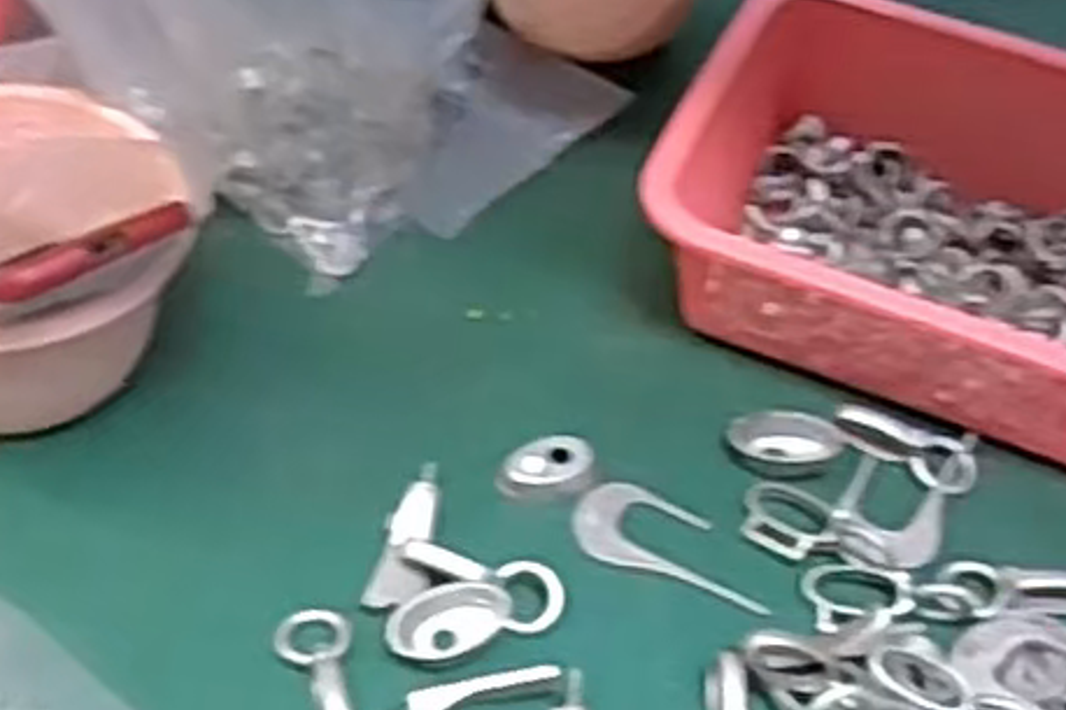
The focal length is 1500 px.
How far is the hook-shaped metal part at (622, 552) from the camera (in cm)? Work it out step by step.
Endpoints: (576, 545), (766, 608)
Real size ≈ 8.0 cm
Size in pixels = √((766 - 576)² + (608 - 545)²) = 200 px
Depth = focal length × real size / size in pixels = 1500 × 8.0 / 200 = 60.0 cm
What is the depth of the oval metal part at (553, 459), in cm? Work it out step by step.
Endpoints: (499, 471), (595, 456)
Real size ≈ 4.0 cm
Size in pixels = √((595 - 499)² + (471 - 456)²) = 97 px
Depth = focal length × real size / size in pixels = 1500 × 4.0 / 97 = 61.9 cm
